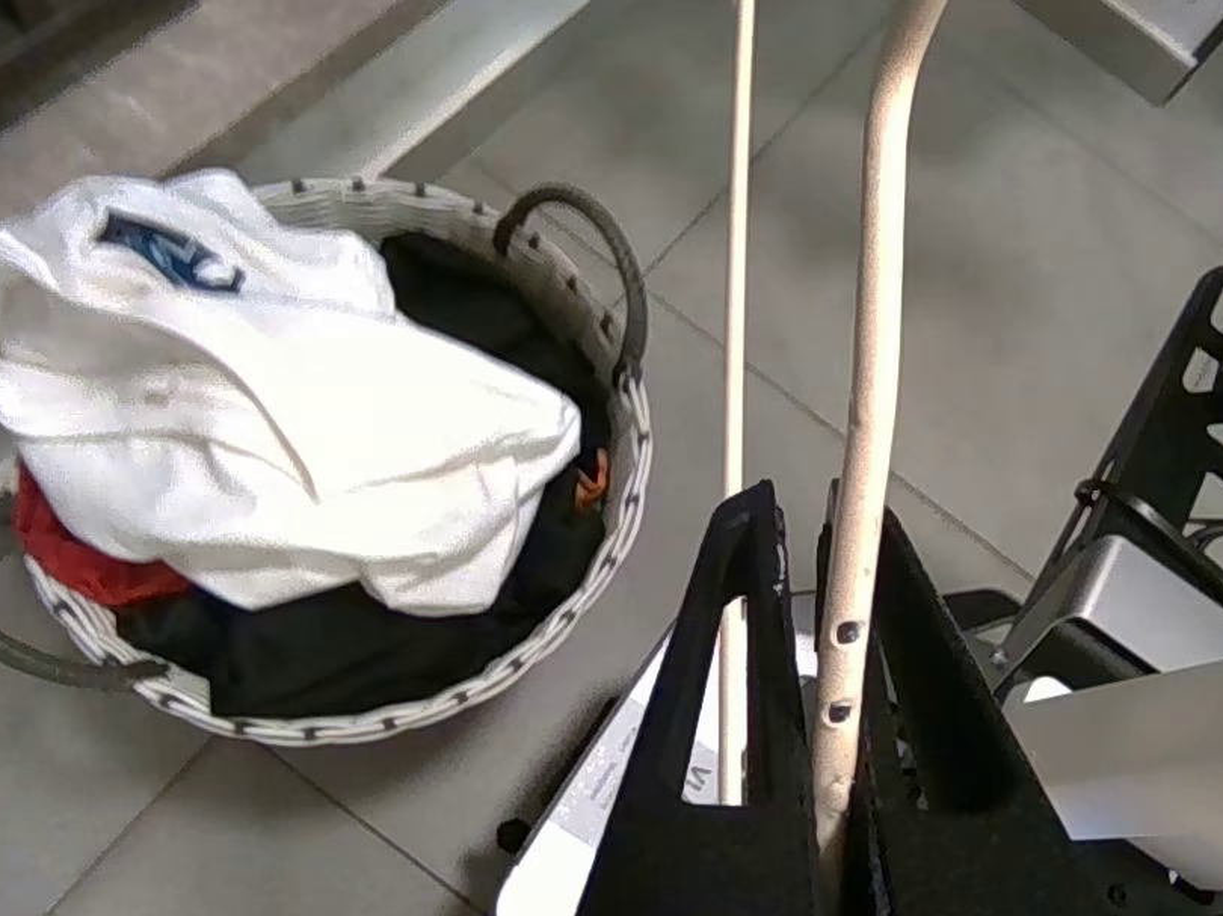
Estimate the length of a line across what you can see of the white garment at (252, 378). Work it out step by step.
Actual span ≈ 19.4 cm
Edges: (163, 558), (327, 230)
Span in pixels = √((327 - 163)² + (558 - 230)²) = 367 px
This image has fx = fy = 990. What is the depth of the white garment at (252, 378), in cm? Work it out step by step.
Depth = focal length × actual span / span in pixels = 990 × 19.4 / 367 = 52.3 cm
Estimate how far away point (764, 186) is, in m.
1.133
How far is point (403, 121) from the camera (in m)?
0.928
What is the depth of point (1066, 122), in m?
1.282
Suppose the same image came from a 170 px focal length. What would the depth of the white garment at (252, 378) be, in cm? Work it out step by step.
Depth = focal length × actual span / span in pixels = 170 × 19.4 / 367 = 9.0 cm
